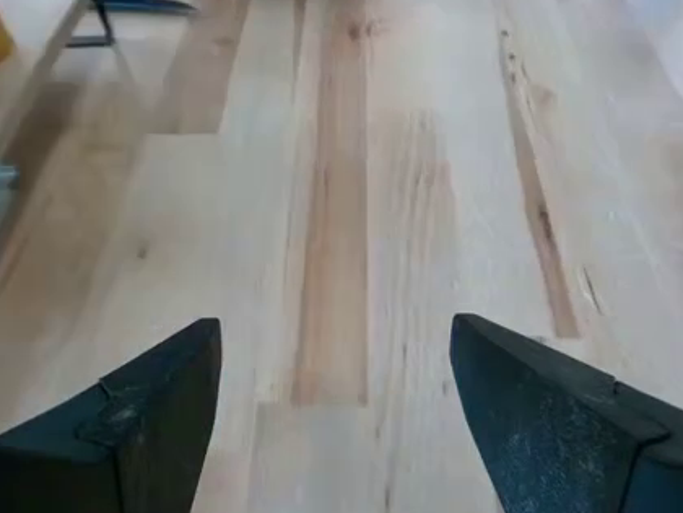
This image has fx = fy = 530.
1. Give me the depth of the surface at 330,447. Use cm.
Approx. 20 centimetres
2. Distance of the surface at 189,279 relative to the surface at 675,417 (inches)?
Approx. 8 inches
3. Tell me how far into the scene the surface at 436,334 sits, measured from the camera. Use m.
Approx. 0.23 metres
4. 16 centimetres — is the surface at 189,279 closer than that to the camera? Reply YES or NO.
NO
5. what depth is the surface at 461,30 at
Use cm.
Approx. 36 centimetres
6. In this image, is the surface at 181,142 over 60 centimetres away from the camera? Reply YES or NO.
NO
